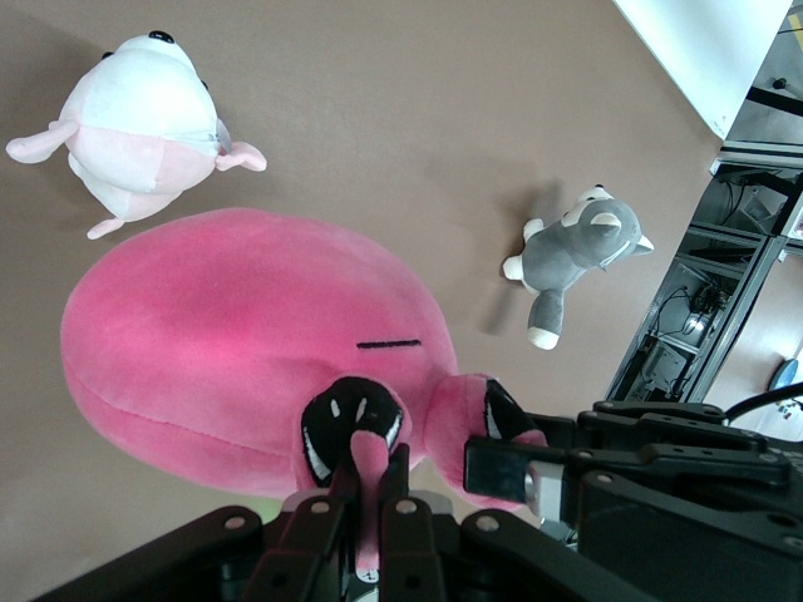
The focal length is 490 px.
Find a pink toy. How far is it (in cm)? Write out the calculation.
Location: (244, 345)
Edges: (63, 355), (452, 349)
Apparent span = sqrt((452 - 63)**2 + (355 - 349)**2) = 389 px
Actual span ~ 15.9 cm
Depth = focal length * actual span / apparent span = 490 * 15.9 / 389 = 20.0 cm
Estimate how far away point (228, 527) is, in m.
0.109
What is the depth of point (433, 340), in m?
0.214
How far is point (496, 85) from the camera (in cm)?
68.2
